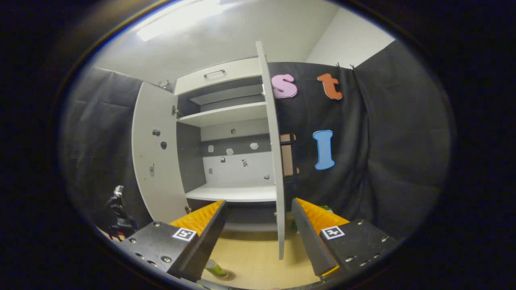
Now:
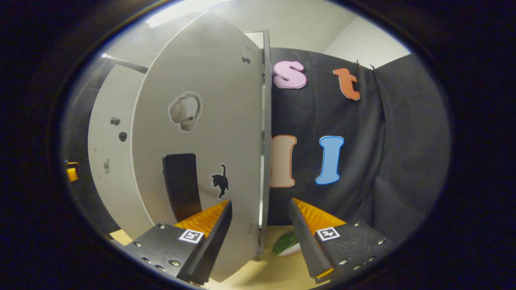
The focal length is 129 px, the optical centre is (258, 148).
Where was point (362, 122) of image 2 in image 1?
[346, 116]
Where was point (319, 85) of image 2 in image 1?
[307, 91]
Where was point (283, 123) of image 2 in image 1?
[283, 125]
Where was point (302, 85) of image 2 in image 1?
[294, 93]
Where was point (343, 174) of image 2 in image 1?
[337, 160]
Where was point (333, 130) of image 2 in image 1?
[323, 125]
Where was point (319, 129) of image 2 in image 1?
[311, 127]
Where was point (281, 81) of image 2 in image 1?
[278, 93]
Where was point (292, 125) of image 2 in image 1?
[291, 126]
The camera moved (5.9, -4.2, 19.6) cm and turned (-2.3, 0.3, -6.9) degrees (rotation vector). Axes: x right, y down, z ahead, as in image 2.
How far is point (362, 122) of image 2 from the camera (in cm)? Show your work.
Match in image 1: (346, 116)
Lens distortion: too large to triangulate
Depth ≈ 58.7 cm
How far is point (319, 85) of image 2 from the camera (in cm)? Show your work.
Match in image 1: (307, 91)
Lens distortion: too large to triangulate
Depth ≈ 59.6 cm
